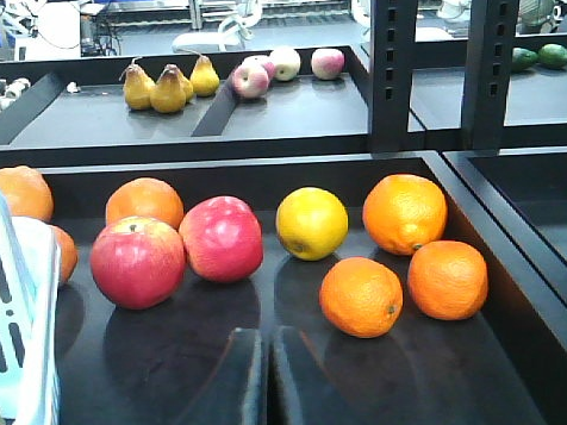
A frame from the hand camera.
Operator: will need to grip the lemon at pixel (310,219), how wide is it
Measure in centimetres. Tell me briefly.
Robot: 8.1 centimeters, roughly.
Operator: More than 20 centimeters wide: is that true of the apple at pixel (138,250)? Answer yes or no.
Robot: No.
